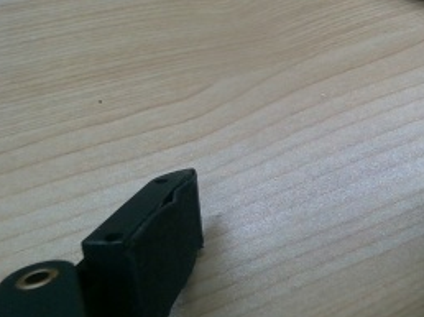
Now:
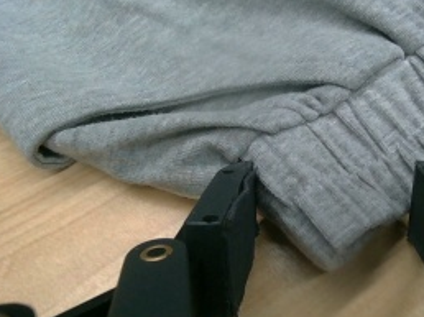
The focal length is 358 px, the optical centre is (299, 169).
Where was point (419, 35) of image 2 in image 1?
out of view
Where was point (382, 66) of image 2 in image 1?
out of view
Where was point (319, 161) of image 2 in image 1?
out of view
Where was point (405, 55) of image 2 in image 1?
out of view
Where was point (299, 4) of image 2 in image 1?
out of view
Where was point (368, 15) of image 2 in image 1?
out of view
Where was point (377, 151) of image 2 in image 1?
out of view
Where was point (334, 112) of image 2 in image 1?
out of view
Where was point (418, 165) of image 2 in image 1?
on the gripper
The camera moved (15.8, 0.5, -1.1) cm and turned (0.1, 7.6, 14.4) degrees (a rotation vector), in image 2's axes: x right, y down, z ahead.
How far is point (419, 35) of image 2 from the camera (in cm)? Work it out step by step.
In image 1: out of view, so can't triangulate
Depth ≈ 13.6 cm
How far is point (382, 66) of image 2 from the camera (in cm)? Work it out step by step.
In image 1: out of view, so can't triangulate
Depth ≈ 12.9 cm
